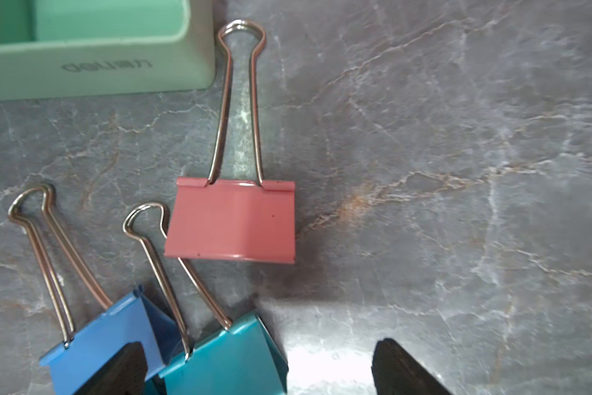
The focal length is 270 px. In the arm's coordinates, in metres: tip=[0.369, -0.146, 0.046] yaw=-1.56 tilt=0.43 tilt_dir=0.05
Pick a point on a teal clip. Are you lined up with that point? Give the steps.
Teal clip: at (223, 374)
Where the gripper would land: (261, 318)
Gap right in the image ≈ -0.016 m
Gap up in the image ≈ -0.020 m
Image right, in the arm's axes = (cos(yaw), sin(yaw)) = (cos(-1.56), sin(-1.56)) = (0.011, -1.000)
Image up, in the arm's axes = (-sin(yaw), cos(yaw)) = (1.000, 0.011)
Move = gap right × image right + gap up × image up = -0.016 × (0.011, -1.000) + (-0.020) × (1.000, 0.011) = (-0.020, 0.016) m
Goal = tip + move = (0.369, -0.146) + (-0.020, 0.016) = (0.349, -0.130) m
Length of the move = √((-0.020)² + 0.016²) = 0.026 m
Lined up (within 0.02 m)? 0.026 ≥ 0.02, so no
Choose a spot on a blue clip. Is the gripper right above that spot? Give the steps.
Blue clip: at (109, 328)
Where the gripper would land: (261, 318)
Gap right in the image ≈ -0.064 m
Gap up in the image ≈ 0.000 m
Image right, in the arm's axes = (cos(yaw), sin(yaw)) = (cos(-1.56), sin(-1.56)) = (0.011, -1.000)
Image up, in the arm's axes = (-sin(yaw), cos(yaw)) = (1.000, 0.011)
Move = gap right × image right + gap up × image up = -0.064 × (0.011, -1.000) + 0.000 × (1.000, 0.011) = (-0.001, 0.064) m
Goal = tip + move = (0.369, -0.146) + (-0.001, 0.064) = (0.368, -0.082) m
Length of the move = √((-0.001)² + 0.064²) = 0.064 m
Lined up (within 0.02 m)? 0.064 ≥ 0.02, so no
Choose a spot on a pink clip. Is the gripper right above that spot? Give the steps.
Pink clip: at (231, 219)
Where the gripper would land: (261, 318)
Gap right in the image ≈ -0.012 m
Gap up in the image ≈ 0.043 m
Image right, in the arm's axes = (cos(yaw), sin(yaw)) = (cos(-1.56), sin(-1.56)) = (0.011, -1.000)
Image up, in the arm's axes = (-sin(yaw), cos(yaw)) = (1.000, 0.011)
Move = gap right × image right + gap up × image up = -0.012 × (0.011, -1.000) + 0.043 × (1.000, 0.011) = (0.043, 0.012) m
Goal = tip + move = (0.369, -0.146) + (0.043, 0.012) = (0.412, -0.134) m
Length of the move = √(0.043² + 0.012²) = 0.045 m
Lined up (within 0.02 m)? 0.045 ≥ 0.02, so no
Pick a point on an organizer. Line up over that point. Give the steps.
Organizer: at (42, 72)
Where the gripper would land: (261, 318)
Gap right in the image ≈ -0.078 m
Gap up in the image ≈ 0.094 m
Image right, in the arm's axes = (cos(yaw), sin(yaw)) = (cos(-1.56), sin(-1.56)) = (0.011, -1.000)
Image up, in the arm's axes = (-sin(yaw), cos(yaw)) = (1.000, 0.011)
Move = gap right × image right + gap up × image up = -0.078 × (0.011, -1.000) + 0.094 × (1.000, 0.011) = (0.093, 0.079) m
Goal = tip + move = (0.369, -0.146) + (0.093, 0.079) = (0.462, -0.067) m
Length of the move = √(0.093² + 0.079²) = 0.122 m
Lined up before moving (within 0.02 m)? 0.122 ≥ 0.02, so no
